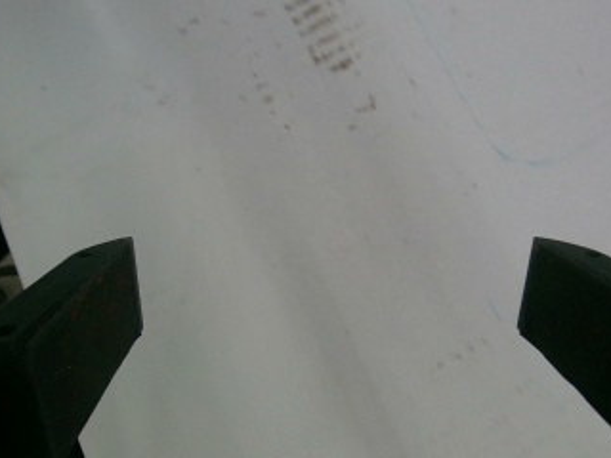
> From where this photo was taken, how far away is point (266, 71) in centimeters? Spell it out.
Twenty-seven centimetres
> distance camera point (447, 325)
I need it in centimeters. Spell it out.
Twenty-five centimetres
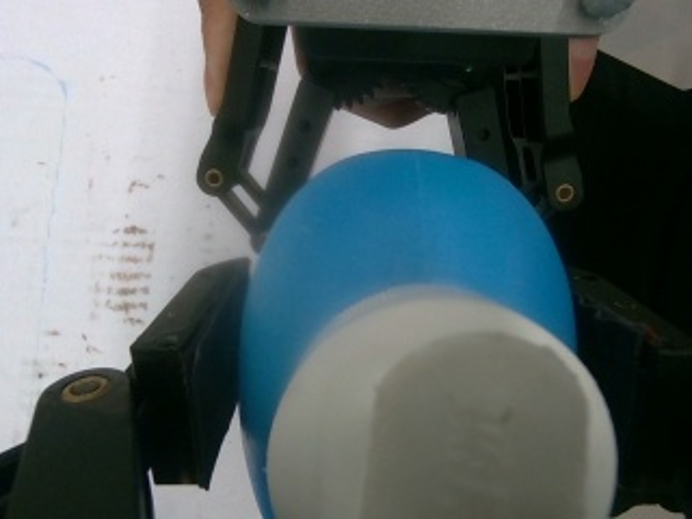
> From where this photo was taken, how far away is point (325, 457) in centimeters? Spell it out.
Six centimetres
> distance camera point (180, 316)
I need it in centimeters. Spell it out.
Eight centimetres
